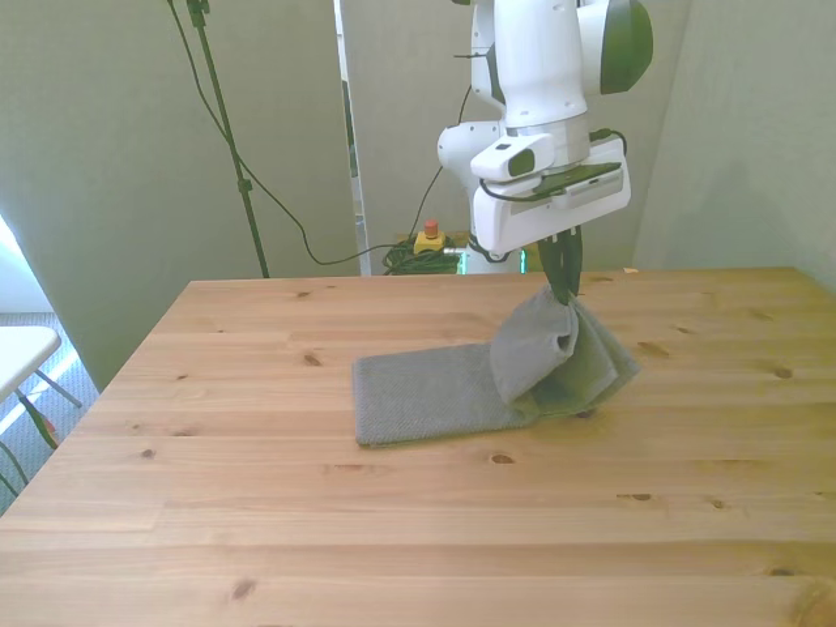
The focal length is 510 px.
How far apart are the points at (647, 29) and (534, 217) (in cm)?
23.0
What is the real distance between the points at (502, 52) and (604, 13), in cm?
13.8
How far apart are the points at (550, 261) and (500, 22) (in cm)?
26.2
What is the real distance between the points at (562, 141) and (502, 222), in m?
0.101
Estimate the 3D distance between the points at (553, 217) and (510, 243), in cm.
6.1
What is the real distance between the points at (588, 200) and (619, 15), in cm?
19.3
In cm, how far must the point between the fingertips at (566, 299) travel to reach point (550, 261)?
6.4
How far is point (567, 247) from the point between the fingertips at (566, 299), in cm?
7.3
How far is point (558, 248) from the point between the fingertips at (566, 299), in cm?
7.7
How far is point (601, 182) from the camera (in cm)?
59.4
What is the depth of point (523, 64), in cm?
50.1
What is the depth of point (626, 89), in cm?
58.8
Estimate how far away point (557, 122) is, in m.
0.536
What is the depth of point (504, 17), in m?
0.496
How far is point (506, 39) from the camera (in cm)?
50.2
